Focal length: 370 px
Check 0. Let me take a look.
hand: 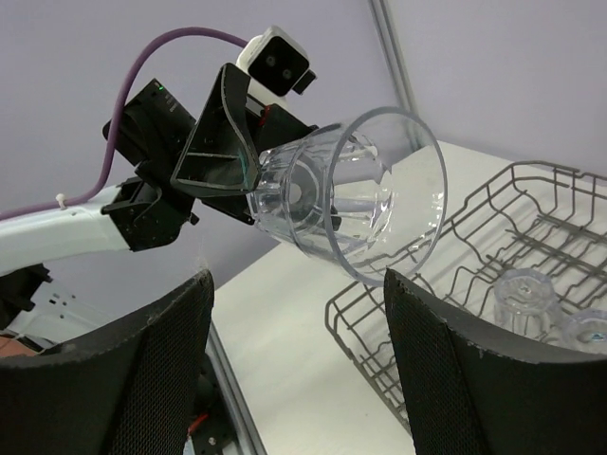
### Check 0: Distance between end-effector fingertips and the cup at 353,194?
7.4 cm

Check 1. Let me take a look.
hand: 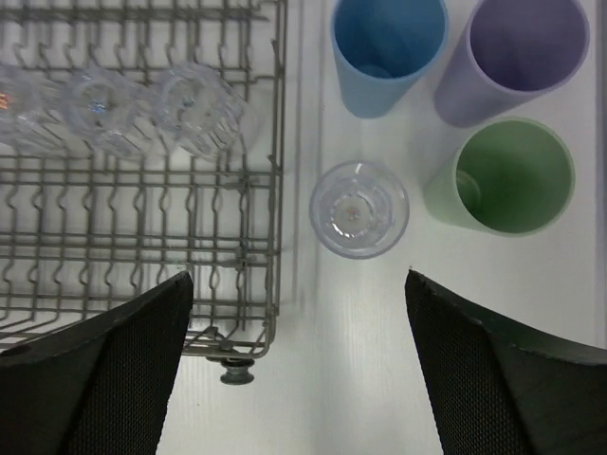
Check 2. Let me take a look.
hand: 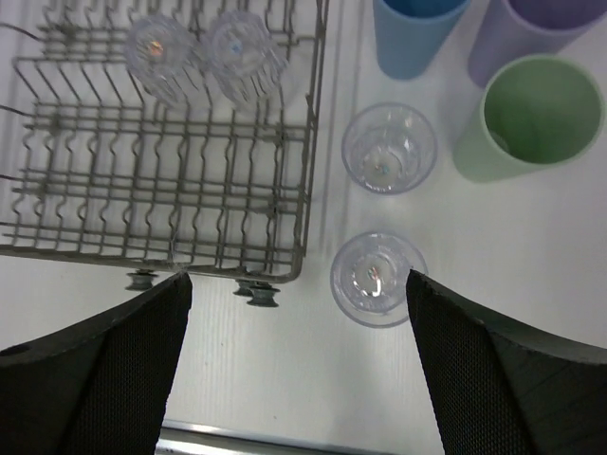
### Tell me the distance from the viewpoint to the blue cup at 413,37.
31.6 cm

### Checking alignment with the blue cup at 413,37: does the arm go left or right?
Right

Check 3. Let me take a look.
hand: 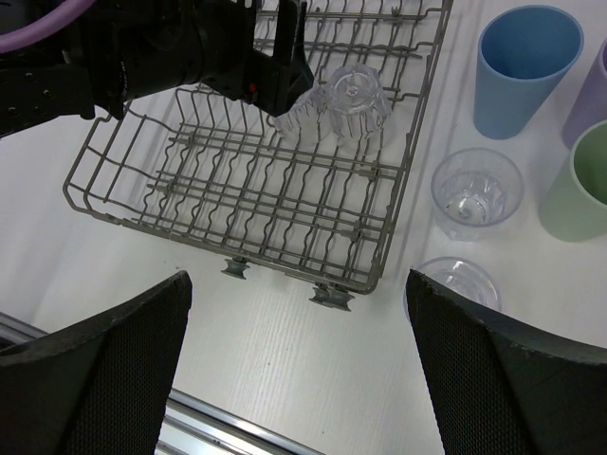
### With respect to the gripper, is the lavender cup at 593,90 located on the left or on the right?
Right

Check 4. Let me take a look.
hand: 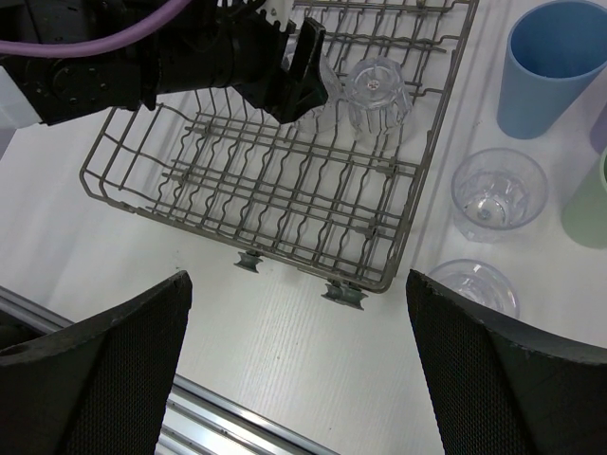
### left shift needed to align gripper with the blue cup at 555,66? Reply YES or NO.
NO

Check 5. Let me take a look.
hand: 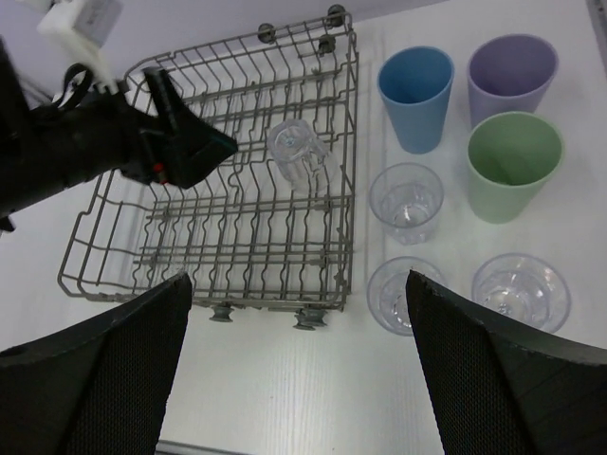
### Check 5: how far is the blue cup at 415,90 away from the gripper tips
42.7 cm

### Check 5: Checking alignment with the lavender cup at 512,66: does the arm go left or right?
Right

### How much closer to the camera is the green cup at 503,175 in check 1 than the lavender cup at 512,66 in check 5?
8.7 cm

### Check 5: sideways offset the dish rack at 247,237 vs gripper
Left: 8.1 cm

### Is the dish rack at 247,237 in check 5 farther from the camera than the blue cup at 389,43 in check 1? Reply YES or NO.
YES

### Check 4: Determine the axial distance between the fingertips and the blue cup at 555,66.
29.9 cm

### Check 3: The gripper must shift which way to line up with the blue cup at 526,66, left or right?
Right

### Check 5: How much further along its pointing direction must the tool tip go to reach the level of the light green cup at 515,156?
24.9 cm

